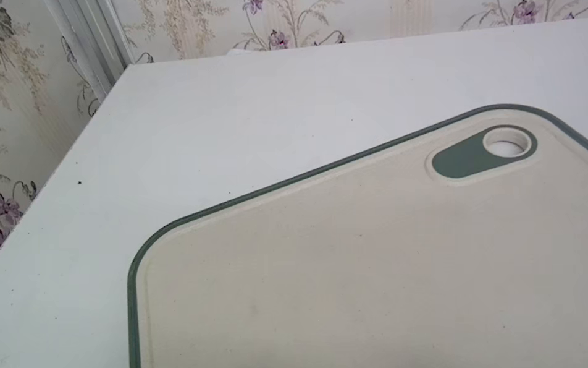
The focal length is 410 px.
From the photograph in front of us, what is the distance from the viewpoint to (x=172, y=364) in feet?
0.668

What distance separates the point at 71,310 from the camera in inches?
9.62

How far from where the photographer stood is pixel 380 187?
0.883 feet

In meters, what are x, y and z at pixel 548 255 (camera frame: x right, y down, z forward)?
(0.130, 0.035, 0.210)

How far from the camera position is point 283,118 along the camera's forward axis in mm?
355

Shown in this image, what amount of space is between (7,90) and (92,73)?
0.110 meters

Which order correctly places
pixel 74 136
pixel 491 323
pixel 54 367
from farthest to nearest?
pixel 74 136 > pixel 54 367 > pixel 491 323

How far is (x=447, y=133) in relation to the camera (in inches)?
11.69

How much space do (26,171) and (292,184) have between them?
0.868ft

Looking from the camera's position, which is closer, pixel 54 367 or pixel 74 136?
pixel 54 367

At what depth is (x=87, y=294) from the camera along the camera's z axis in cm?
25.2

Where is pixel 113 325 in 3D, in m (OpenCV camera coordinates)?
(-0.103, 0.076, 0.230)

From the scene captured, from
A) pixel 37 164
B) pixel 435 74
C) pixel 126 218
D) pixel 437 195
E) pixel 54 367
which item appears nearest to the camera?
pixel 54 367

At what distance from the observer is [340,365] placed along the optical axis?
0.188 meters

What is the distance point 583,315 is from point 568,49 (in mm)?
257

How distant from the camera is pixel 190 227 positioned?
27.6cm

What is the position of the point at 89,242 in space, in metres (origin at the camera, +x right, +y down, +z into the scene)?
(-0.143, 0.039, 0.286)

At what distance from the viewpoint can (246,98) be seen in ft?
1.291

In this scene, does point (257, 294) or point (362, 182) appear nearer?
point (257, 294)

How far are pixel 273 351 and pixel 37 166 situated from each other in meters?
0.322

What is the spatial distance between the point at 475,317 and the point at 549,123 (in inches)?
6.30

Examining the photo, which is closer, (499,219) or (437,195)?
(499,219)

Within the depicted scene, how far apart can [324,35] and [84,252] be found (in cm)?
29.7
